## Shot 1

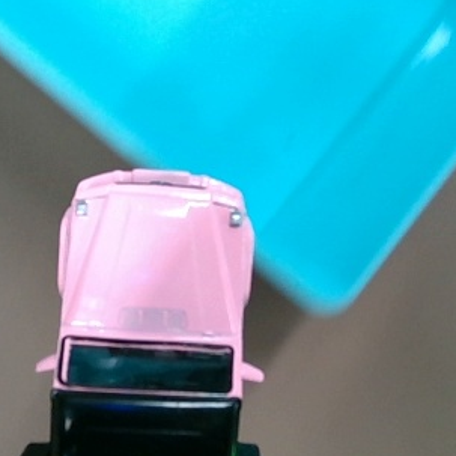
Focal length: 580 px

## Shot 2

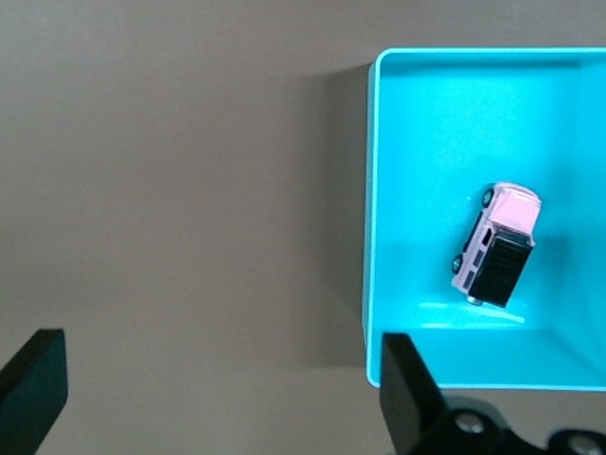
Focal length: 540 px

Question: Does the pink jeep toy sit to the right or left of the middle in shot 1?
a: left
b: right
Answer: a: left

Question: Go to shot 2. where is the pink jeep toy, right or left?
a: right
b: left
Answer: a: right

